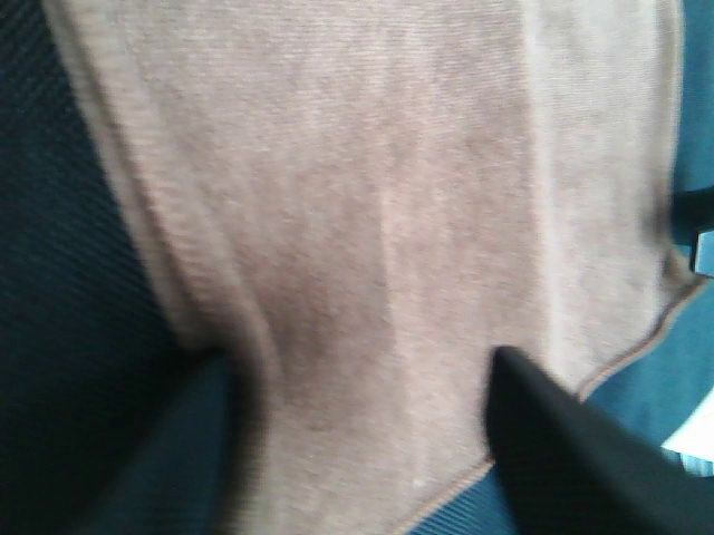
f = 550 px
Query: how far away is the towel at pixel 368,223 from the camera in this shot
Result: 14.2 centimeters.
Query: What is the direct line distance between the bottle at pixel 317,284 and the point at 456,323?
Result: Not in the image.
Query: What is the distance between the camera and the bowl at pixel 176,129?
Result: Can't see any bowl.
Query: I'm checking: the point at 497,123 further than 40 centimeters from the camera?
Result: No.
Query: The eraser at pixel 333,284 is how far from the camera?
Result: Not visible.
Query: Is the gap between the camera and the point at 446,48 smaller than 34 centimeters?
Result: Yes.
